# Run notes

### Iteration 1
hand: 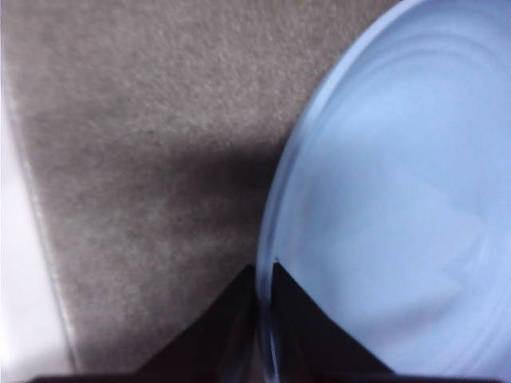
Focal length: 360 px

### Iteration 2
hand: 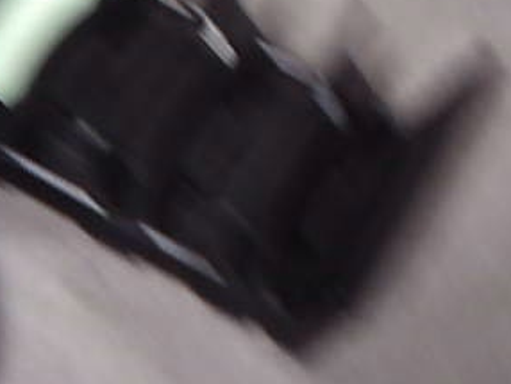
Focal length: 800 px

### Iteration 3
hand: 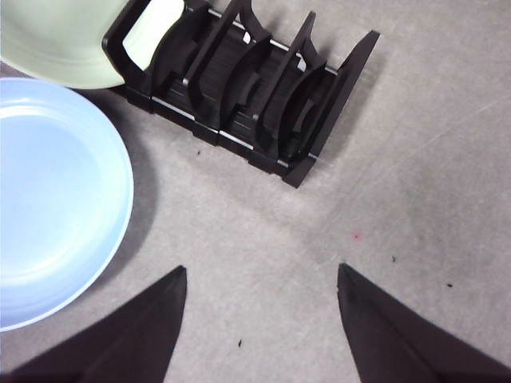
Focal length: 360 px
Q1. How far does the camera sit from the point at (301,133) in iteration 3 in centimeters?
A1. 32 cm

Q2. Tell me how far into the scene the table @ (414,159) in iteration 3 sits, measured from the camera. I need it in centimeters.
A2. 34 cm

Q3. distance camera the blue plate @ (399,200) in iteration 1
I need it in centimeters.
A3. 16 cm

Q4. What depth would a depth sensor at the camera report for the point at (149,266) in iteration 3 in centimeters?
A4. 30 cm

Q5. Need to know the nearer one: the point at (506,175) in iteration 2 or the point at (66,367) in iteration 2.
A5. the point at (66,367) in iteration 2

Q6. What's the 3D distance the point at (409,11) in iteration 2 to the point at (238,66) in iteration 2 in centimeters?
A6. 11 cm

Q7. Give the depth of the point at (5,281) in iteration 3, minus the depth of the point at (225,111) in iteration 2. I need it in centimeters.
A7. -7 cm

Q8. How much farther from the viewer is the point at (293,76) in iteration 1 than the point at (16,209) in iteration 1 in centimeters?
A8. 3 cm

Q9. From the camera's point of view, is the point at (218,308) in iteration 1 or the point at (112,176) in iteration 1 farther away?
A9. the point at (112,176) in iteration 1

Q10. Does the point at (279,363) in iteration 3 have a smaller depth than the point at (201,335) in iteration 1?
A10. no

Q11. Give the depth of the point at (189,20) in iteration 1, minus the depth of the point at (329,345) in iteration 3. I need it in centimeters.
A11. -17 cm

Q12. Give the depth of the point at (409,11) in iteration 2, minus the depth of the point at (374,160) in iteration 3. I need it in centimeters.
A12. 7 cm

